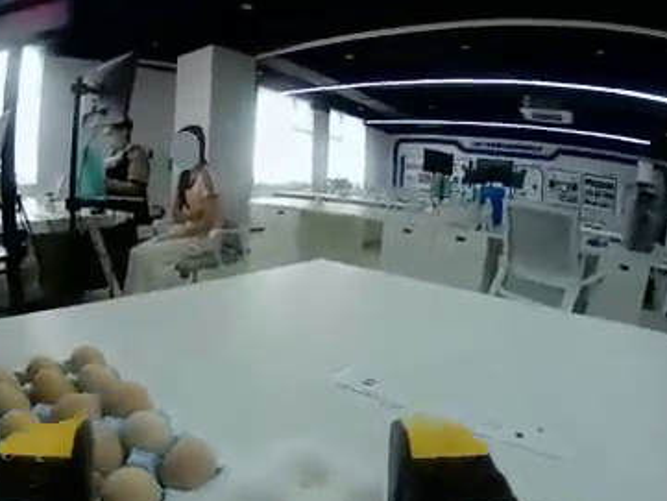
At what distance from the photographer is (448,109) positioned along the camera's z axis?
6518mm

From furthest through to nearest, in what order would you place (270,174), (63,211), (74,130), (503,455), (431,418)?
1. (270,174)
2. (63,211)
3. (74,130)
4. (431,418)
5. (503,455)

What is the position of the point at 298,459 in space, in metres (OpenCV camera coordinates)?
(-0.020, 0.162, 0.272)

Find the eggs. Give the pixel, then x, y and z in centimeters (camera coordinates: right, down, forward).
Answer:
[106,452], at (-15.0, 14.5, 21.1)

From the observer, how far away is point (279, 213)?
10.972 feet

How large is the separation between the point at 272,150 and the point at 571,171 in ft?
17.71

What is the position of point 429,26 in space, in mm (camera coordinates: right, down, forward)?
(1131, -2282, 3521)

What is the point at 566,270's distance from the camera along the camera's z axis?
65.02 inches

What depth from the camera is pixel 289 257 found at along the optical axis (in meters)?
3.30

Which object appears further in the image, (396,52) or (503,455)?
(396,52)

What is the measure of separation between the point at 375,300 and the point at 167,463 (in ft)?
2.06

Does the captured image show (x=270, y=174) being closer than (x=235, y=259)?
No

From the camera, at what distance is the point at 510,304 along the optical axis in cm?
86.3

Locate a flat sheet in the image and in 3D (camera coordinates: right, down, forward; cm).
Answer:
(422, 394), at (11.4, 17.2, 44.5)

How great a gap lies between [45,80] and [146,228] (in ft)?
8.89

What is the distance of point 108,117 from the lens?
4.900ft

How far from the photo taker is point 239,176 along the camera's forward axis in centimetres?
452.6

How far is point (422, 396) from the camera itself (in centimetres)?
44.2

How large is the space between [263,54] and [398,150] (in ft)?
10.13
